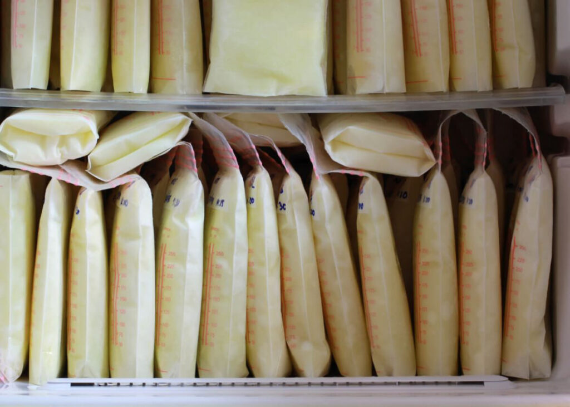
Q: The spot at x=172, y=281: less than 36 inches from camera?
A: yes
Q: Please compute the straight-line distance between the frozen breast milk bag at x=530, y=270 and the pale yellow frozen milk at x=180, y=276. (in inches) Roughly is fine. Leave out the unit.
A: 9
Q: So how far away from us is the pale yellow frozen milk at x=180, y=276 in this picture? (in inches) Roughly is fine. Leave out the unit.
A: 22
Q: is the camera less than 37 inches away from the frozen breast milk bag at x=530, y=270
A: yes
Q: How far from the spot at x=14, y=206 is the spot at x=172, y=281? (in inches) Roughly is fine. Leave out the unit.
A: 4
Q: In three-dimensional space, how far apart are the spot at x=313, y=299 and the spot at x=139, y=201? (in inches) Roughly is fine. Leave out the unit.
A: 5
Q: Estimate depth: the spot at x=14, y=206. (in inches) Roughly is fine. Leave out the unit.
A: 21
